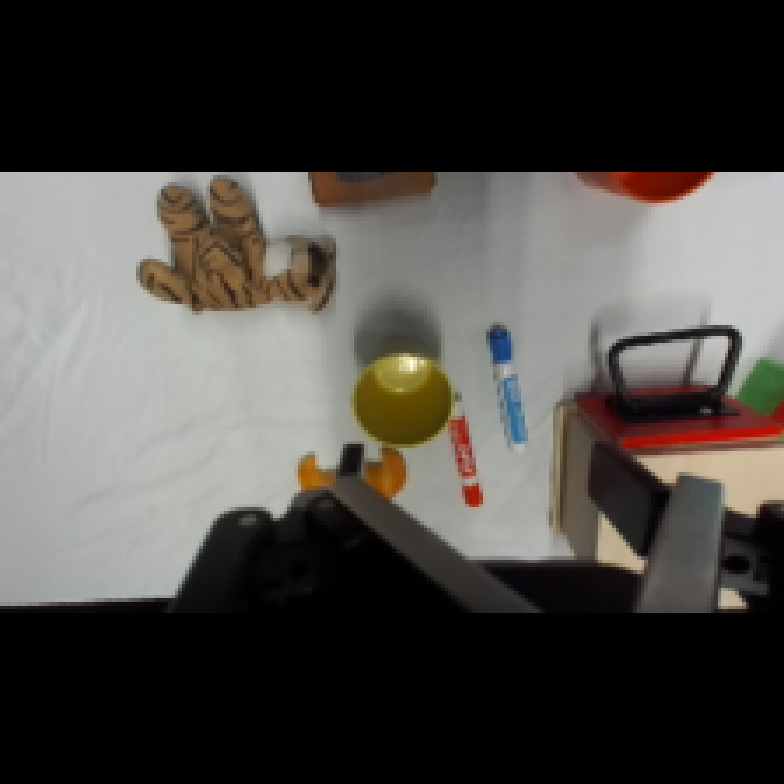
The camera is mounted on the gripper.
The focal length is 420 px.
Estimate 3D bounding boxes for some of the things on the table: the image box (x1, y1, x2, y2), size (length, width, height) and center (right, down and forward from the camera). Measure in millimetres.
- tiger plush toy: [140, 178, 336, 312]; [124, 89, 74]; [-106, -107, 314] mm

